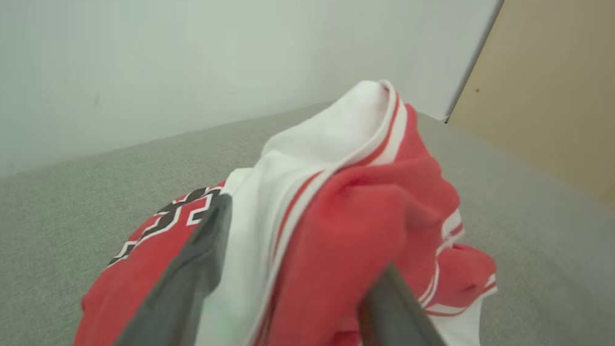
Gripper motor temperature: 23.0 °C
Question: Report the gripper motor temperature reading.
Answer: The gripper motor temperature is 23.0 °C.

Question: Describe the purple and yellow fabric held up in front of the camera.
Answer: The fabric is actually red and white, with striped trim and some black patterning, and it looks bunched up.

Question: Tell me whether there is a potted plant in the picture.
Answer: No, there isn't.

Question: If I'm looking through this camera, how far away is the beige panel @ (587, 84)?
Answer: about 0.795 metres

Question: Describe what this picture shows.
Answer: A bunched-up red and white piece of fabric with striped trim is close to the camera, above a gray surface with a pale wall behind it and a tan panel at the right.

